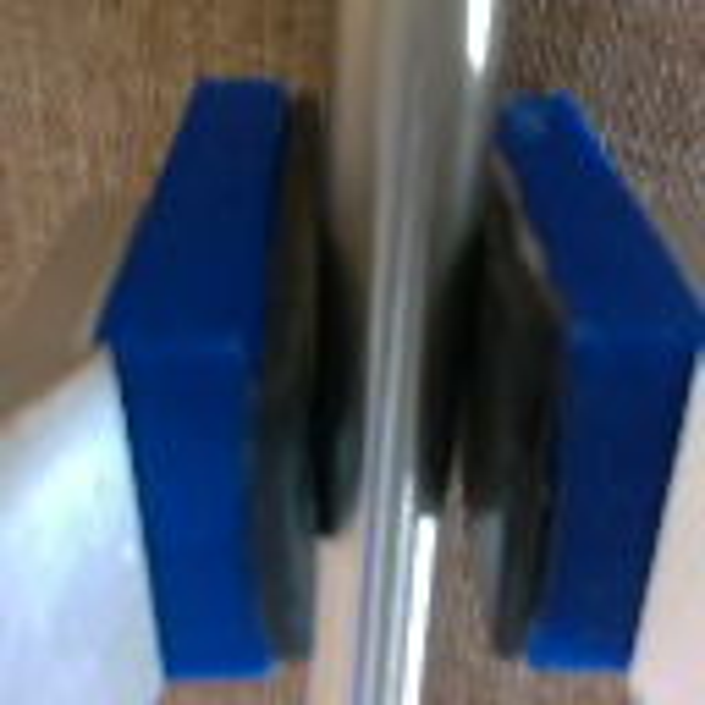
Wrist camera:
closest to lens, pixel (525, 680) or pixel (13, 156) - Pixel (13, 156).
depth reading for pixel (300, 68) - 175 mm.
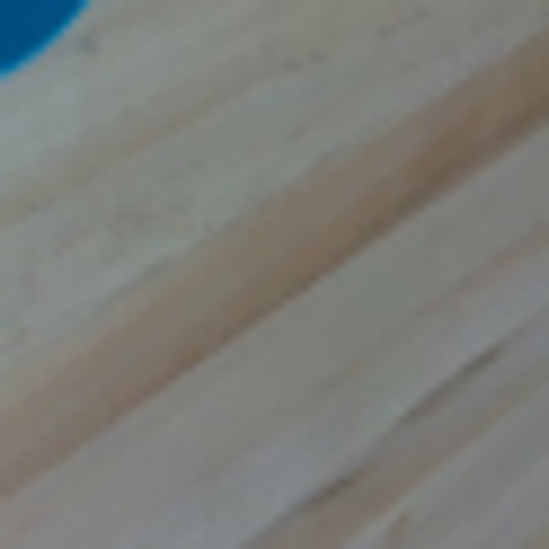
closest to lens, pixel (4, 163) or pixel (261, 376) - Pixel (4, 163).
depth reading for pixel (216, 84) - 366 mm.
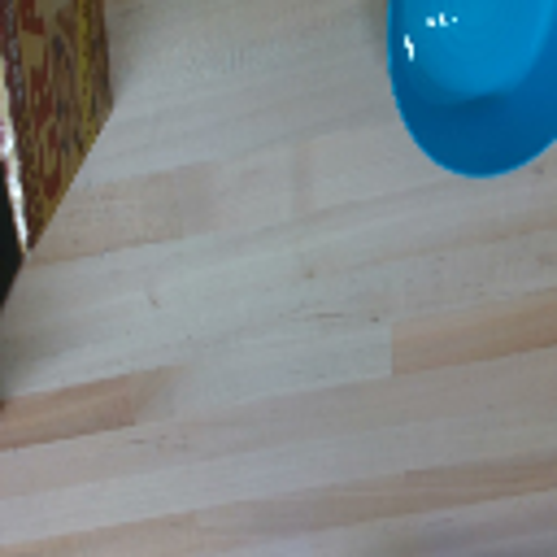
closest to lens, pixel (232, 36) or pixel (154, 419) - Pixel (232, 36).
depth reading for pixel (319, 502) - 488 mm.
